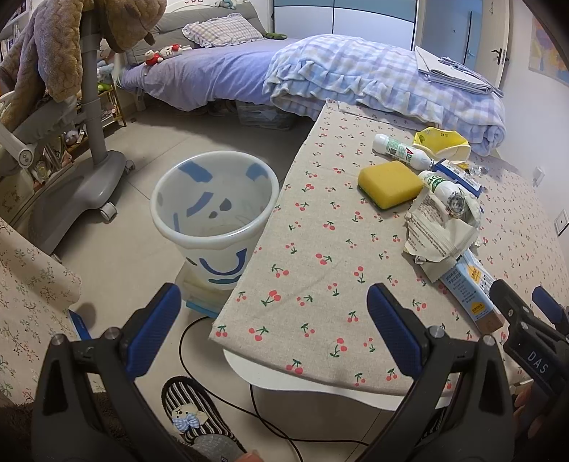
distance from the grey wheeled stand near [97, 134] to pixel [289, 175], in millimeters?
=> 851 millimeters
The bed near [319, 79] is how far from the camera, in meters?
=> 0.481 meters
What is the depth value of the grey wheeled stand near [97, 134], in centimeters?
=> 58.7 centimeters
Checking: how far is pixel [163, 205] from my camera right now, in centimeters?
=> 29.9 centimeters
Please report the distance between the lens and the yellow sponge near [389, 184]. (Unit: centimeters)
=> 26.1 centimeters
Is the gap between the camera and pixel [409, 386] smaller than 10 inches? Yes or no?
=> Yes
